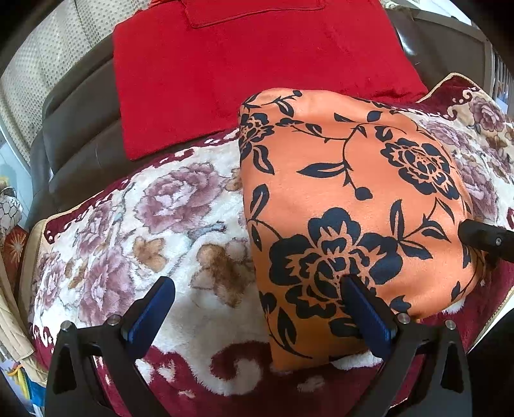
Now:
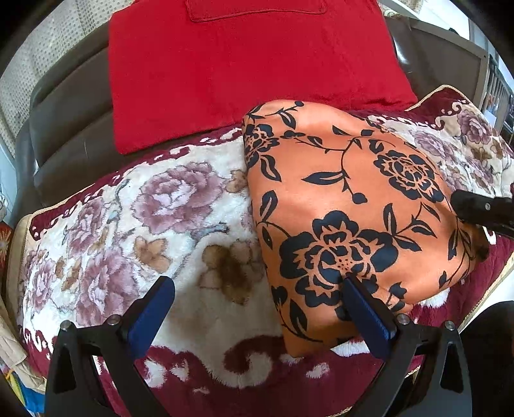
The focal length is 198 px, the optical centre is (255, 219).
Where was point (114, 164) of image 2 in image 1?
[126, 170]
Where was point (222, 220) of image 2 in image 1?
[219, 219]
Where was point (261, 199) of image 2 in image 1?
[252, 194]
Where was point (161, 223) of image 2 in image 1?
[161, 223]
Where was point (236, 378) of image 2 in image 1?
[222, 384]
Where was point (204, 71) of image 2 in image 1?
[206, 74]
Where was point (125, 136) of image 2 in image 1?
[133, 142]
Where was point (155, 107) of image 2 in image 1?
[160, 113]
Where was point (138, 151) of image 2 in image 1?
[147, 156]
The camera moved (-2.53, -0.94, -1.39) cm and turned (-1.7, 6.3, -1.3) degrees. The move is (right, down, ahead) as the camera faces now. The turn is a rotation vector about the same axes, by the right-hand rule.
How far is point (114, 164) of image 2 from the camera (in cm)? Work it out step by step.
Same point in image 1: (126, 170)
Lens distortion: too large to triangulate
Estimated depth ≈ 38.5 cm
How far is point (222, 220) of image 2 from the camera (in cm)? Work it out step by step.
Same point in image 1: (219, 219)
Lens distortion: small
Without the rotation = (219, 219) rotated by (1.7, -6.3, 1.3) degrees = (196, 212)
Parallax in x = 196 - 222 = -26 px
Pixels from centre = 196 - 255 = -59 px
Depth = (focal length · move right - pixels from centre · move ahead) / parallax = (198 · (-2.53) - (-59) · (-1.39)) / (-26) = (-500.94 - 82.01) / (-26) = -582.95 / (-26) = 22.4 cm
